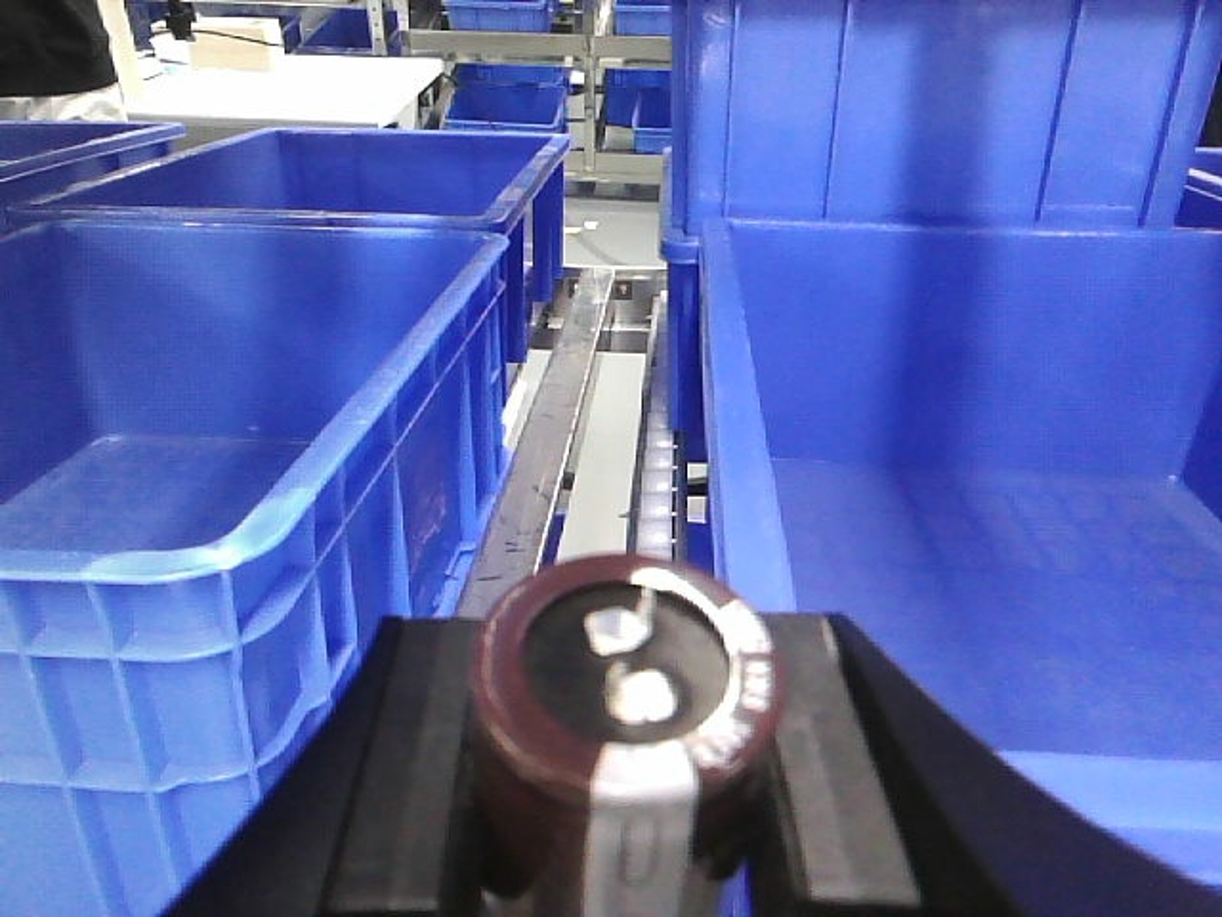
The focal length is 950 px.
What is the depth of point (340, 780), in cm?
8.1
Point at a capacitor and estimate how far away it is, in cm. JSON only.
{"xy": [625, 692], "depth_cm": 8.4}
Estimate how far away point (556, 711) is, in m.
0.082
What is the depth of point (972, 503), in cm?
58.9
